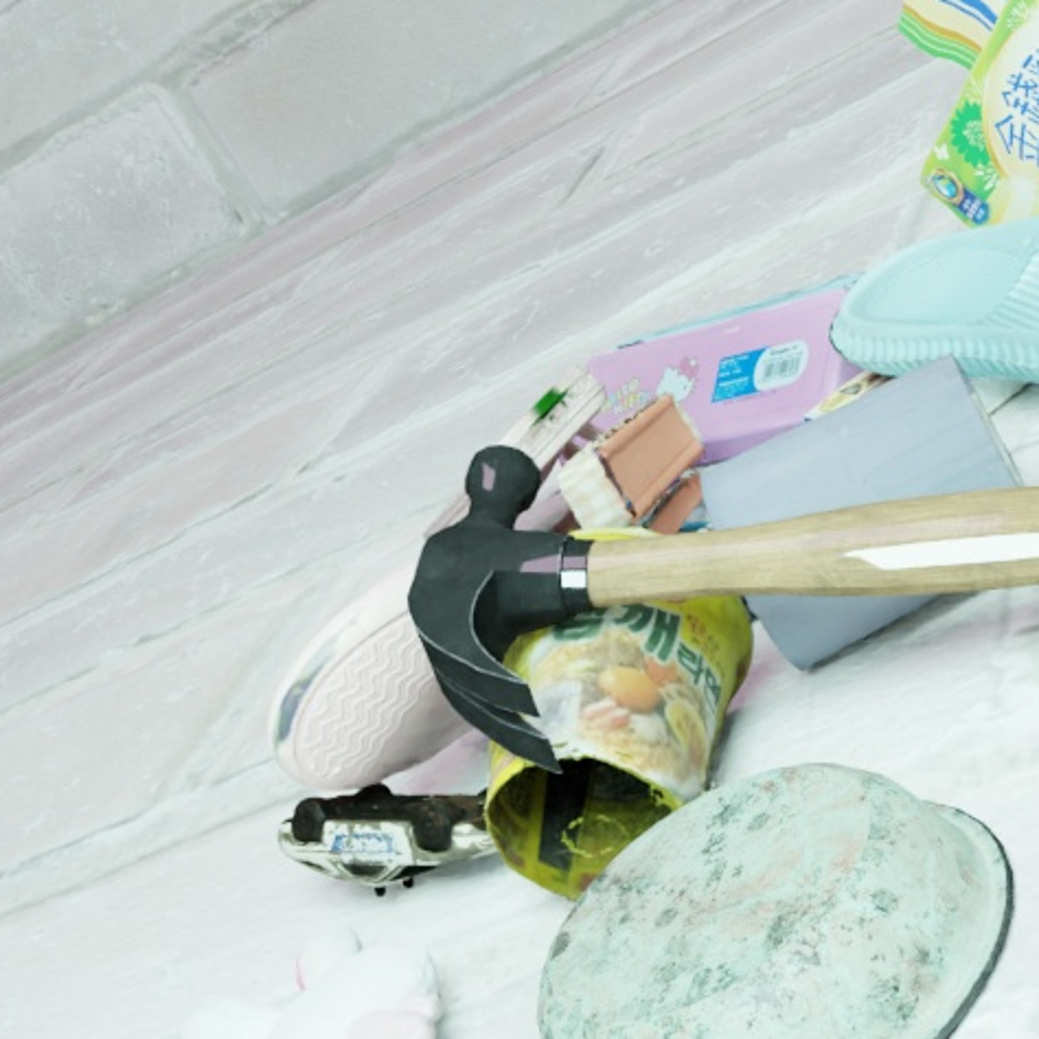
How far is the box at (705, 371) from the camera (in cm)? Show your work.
Opposite edges: (589, 435), (844, 357)
Real size ≈ 13.9 cm
Apparent size = √((844 - 589)² + (435 - 357)²) = 267 px
Focal length ≈ 2010 px
Distance = focal length × real size / apparent size = 2010 × 13.9 / 267 = 104.6 cm
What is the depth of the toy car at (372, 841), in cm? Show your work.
Opposite edges: (281, 850), (484, 814)
Real size ≈ 7.9 cm
Apparent size = √((484 - 281)² + (850 - 814)²) = 206 px
Distance = focal length × real size / apparent size = 2010 × 7.9 / 206 = 77.1 cm
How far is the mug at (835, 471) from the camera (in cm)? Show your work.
Opposite edges: (747, 605), (1017, 468)
Real size ≈ 11.5 cm
Apparent size = √((1017 - 747)² + (605 - 468)²) = 303 px
Distance = focal length × real size / apparent size = 2010 × 11.5 / 303 = 76.3 cm
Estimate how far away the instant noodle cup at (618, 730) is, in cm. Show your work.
Opposite edges: (578, 617), (578, 898)
Real size ≈ 9.9 cm
Apparent size = 898 - 617 = 281 px
Distance = focal length × real size / apparent size = 2010 × 9.9 / 281 = 70.8 cm
